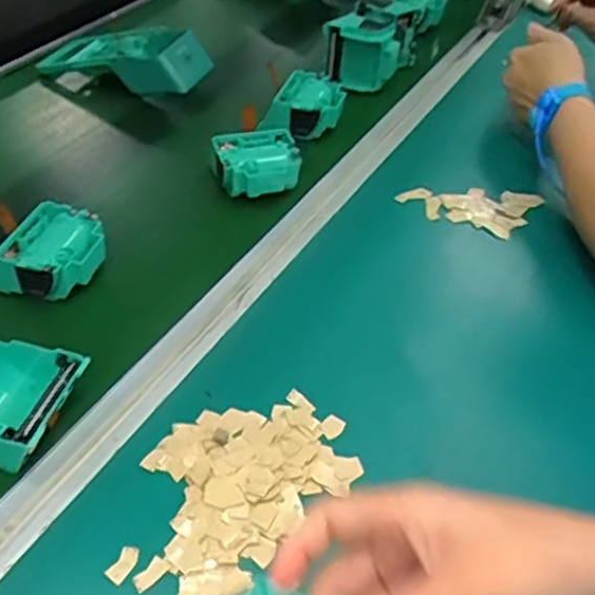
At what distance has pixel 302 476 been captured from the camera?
432mm

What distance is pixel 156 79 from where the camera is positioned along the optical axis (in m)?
0.733

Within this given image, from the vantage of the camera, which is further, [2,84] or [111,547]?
[2,84]

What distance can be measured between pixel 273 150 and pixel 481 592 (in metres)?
0.448

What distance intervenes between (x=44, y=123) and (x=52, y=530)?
1.591ft

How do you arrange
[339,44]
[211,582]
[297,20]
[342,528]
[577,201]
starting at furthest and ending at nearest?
[297,20] → [339,44] → [577,201] → [211,582] → [342,528]

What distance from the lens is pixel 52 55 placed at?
0.796 metres

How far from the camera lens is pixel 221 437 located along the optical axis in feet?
1.466

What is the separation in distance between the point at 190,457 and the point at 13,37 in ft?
1.977

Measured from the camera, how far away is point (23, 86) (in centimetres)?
77.9

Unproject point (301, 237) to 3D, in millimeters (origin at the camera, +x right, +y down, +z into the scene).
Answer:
(4, -54, 614)

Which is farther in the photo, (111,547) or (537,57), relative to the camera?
(537,57)

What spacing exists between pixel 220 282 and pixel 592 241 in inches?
12.23

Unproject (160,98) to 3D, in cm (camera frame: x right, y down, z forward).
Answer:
(-15.1, -21.8, 75.6)

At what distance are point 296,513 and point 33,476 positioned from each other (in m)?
0.165

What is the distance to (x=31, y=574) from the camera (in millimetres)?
384

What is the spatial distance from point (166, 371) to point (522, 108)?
1.469ft

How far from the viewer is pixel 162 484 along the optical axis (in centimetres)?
42.6

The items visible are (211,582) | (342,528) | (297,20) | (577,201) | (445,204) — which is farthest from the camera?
(297,20)

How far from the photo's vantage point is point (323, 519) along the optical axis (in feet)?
1.022

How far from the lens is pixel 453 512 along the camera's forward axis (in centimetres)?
29.5

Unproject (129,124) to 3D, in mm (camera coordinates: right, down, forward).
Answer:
(-181, -186, 742)

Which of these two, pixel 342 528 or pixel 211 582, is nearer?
pixel 342 528
